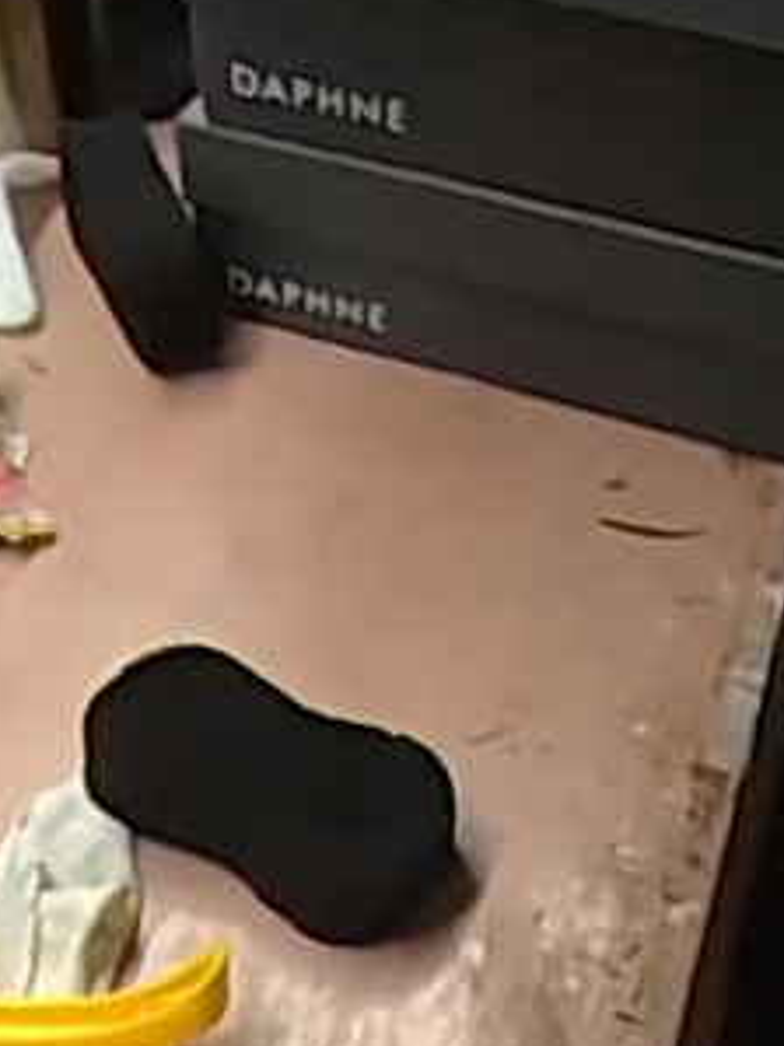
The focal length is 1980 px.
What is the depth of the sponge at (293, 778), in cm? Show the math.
Opposite edges: (88, 702), (450, 882)
Real size ≈ 13.2 cm
Size in pixels = √((450 − 88)² + (882 − 702)²) = 404 px
Distance from the camera = focal length × real size / size in pixels = 1980 × 13.2 / 404 = 64.7 cm
